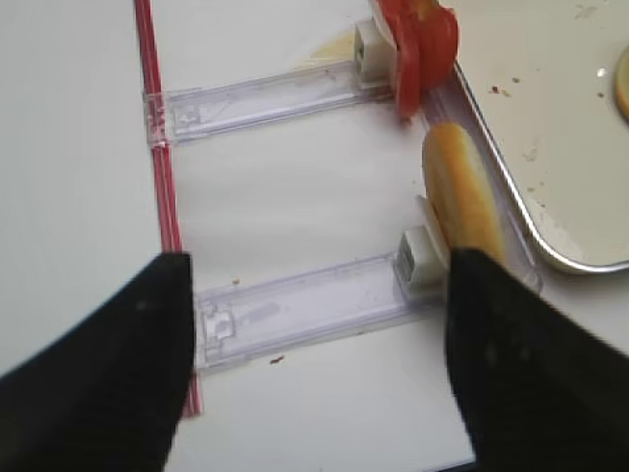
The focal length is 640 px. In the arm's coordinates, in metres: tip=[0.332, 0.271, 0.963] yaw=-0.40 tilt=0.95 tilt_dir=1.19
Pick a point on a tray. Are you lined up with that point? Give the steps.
Tray: at (609, 201)
Going straight down, the gripper lands at: (324, 459)
Gap right in the image ≈ 0.159 m
Gap up in the image ≈ 0.127 m
Image right, in the arm's axes = (cos(yaw), sin(yaw)) = (cos(-0.40), sin(-0.40)) = (0.921, -0.389)
Image up, in the arm's axes = (-sin(yaw), cos(yaw)) = (0.389, 0.921)
Move = gap right × image right + gap up × image up = 0.159 × (0.921, -0.389) + 0.127 × (0.389, 0.921) = (0.196, 0.055) m
Goal = tip + move = (0.332, 0.271) + (0.196, 0.055) = (0.528, 0.326) m
Length of the move = √(0.196² + 0.055²) = 0.204 m
Lined up (within 0.02 m)? 0.204 ≥ 0.02, so no
